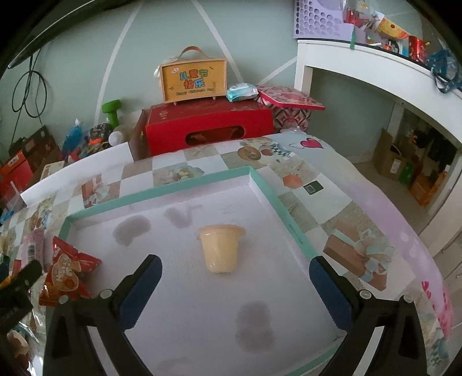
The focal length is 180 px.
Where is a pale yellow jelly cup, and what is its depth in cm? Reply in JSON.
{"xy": [221, 249], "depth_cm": 15.2}
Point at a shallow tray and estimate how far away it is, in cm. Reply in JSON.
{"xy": [185, 189], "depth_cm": 22.8}
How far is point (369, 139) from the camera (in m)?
1.05
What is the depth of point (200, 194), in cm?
23.8
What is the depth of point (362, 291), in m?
0.06
